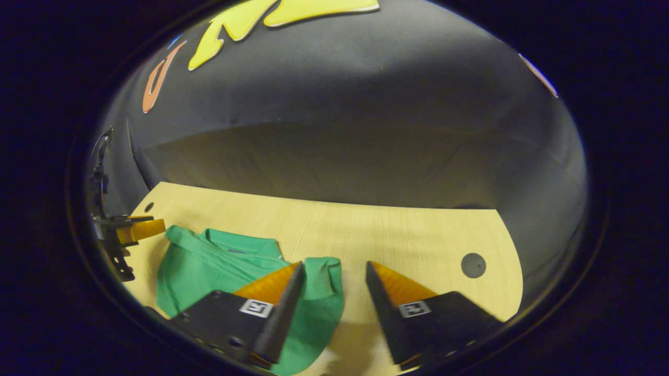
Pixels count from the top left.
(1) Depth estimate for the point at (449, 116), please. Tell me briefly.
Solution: The camera is separated from the point at (449, 116) by 138 mm.
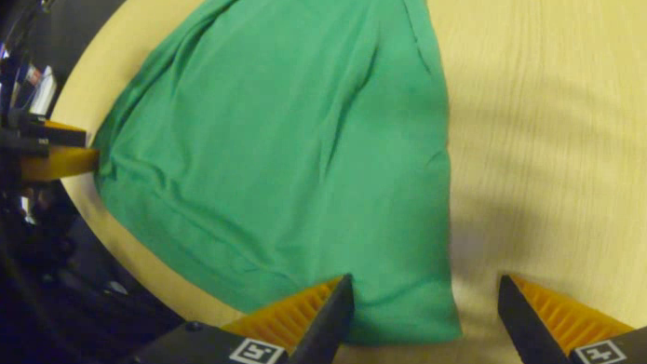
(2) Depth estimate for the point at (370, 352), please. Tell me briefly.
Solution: The camera is separated from the point at (370, 352) by 139 mm.
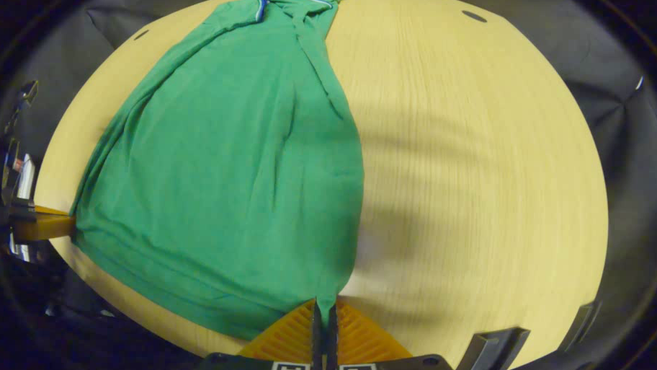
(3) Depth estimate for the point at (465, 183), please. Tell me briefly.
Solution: The camera is separated from the point at (465, 183) by 146 mm.
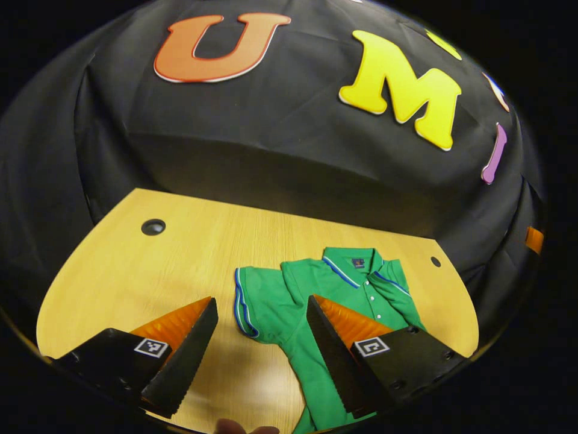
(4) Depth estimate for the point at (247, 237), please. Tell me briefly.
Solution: The camera is separated from the point at (247, 237) by 384 mm.
